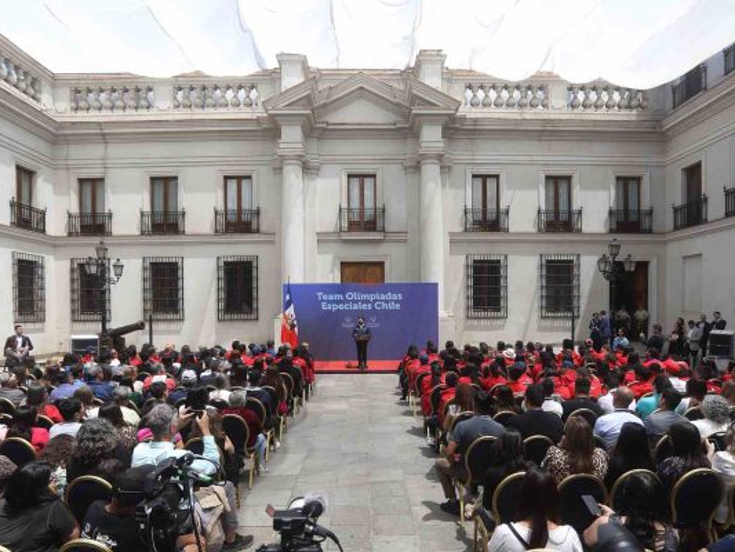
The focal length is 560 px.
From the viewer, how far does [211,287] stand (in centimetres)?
2075

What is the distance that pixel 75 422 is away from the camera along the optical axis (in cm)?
555

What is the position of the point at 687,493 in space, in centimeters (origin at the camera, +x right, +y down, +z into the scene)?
(221, 150, 387)

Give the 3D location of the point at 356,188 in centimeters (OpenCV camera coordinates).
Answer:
(-40, -321, 2064)

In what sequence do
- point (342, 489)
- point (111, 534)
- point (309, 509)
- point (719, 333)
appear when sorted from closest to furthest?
point (309, 509) < point (111, 534) < point (342, 489) < point (719, 333)

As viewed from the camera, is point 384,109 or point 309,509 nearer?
point 309,509

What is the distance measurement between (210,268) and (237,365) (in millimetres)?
13073

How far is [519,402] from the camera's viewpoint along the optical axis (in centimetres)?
722

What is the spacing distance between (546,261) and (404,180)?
19.7 ft

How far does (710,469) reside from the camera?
3.92 metres

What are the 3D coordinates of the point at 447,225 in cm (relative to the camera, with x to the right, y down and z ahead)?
(292, -184, 2054)

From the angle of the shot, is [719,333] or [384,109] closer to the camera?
[719,333]

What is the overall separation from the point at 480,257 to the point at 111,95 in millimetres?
14835

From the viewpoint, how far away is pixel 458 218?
67.6 ft

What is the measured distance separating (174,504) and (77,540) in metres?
0.60

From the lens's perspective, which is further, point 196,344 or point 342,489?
point 196,344

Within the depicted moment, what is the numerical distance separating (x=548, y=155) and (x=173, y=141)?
45.0 ft

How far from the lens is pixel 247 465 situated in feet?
24.9

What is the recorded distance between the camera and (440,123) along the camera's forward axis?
19.2 metres

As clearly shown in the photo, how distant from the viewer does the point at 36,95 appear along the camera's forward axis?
19.9 metres

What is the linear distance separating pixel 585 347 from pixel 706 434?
352 inches

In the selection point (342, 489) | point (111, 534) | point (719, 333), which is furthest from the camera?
point (719, 333)

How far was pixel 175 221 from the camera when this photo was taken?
2080cm
